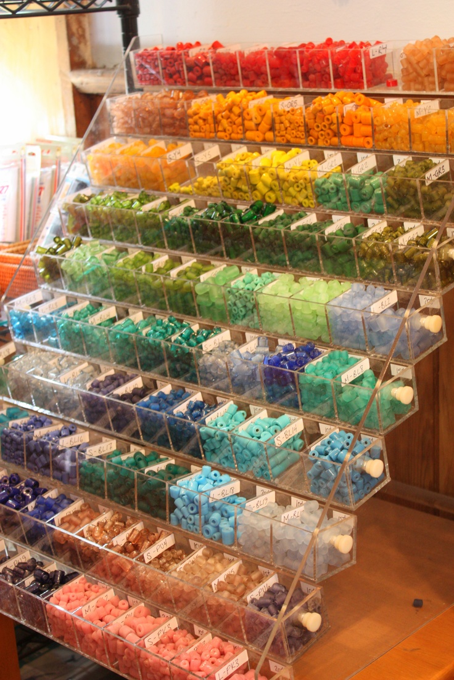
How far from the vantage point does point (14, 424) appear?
2980 millimetres

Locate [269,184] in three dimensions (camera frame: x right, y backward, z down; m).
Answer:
(0.14, -2.81, -0.52)

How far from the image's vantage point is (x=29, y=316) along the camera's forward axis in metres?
3.18

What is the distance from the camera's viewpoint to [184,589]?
7.25 feet

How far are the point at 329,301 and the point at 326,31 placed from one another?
151 centimetres

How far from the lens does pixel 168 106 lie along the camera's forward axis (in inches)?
128

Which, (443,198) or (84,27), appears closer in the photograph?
(443,198)

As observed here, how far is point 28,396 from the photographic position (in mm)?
3088

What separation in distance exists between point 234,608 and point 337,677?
32cm

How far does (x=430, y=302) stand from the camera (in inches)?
87.3

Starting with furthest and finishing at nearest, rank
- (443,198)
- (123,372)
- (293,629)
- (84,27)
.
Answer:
(84,27), (123,372), (443,198), (293,629)

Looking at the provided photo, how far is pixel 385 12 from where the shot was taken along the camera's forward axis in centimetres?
317

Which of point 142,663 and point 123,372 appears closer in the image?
point 142,663

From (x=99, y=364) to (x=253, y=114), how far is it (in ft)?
3.41

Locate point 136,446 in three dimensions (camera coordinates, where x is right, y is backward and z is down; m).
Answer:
(-0.29, -2.69, 0.34)

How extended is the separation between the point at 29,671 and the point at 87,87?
9.47ft

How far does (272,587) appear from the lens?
6.98 feet

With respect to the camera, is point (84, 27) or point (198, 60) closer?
point (198, 60)

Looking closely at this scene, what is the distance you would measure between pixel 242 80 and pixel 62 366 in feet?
4.13

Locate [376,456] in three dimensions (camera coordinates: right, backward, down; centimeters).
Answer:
(38, -214, 30)

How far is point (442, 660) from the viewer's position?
7.10 feet

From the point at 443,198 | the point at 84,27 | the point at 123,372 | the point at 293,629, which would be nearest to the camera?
the point at 293,629

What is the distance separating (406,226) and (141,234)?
1053 millimetres
